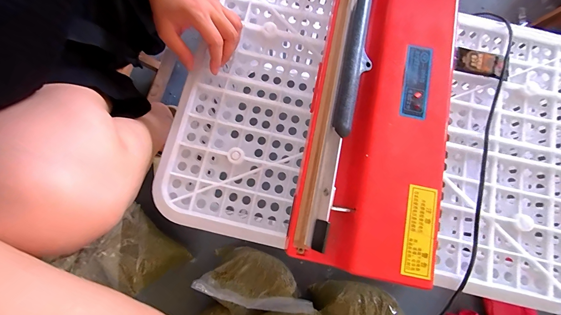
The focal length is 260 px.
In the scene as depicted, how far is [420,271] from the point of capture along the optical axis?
255mm

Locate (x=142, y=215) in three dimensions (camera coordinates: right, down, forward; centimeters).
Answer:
(-30.9, 12.9, 57.9)

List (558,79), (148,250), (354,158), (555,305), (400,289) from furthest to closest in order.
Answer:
(400,289)
(148,250)
(558,79)
(555,305)
(354,158)

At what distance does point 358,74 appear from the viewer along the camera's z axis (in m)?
0.281

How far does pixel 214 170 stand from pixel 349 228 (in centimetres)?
20.1

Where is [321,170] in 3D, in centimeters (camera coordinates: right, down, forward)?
(4.4, 1.4, 27.9)

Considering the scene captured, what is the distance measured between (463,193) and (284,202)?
0.835 ft

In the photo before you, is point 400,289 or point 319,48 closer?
point 319,48

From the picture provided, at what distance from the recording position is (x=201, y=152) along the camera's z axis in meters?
0.369

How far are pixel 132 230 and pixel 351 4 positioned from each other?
1.808 ft

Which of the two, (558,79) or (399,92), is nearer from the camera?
(399,92)

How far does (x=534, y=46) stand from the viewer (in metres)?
0.419

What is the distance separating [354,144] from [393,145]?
0.132 ft

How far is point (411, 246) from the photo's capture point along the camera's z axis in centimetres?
26.0

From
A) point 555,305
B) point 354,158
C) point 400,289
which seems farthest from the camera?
point 400,289

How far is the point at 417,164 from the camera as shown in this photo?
0.279 meters

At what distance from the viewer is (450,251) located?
0.354 meters

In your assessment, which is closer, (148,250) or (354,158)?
(354,158)

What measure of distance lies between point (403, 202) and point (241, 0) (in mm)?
380

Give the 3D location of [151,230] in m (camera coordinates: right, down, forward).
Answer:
(-0.287, 0.163, 0.577)

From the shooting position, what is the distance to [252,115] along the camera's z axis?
0.383m

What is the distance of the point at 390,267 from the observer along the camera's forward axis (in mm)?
256

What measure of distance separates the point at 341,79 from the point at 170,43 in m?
0.234
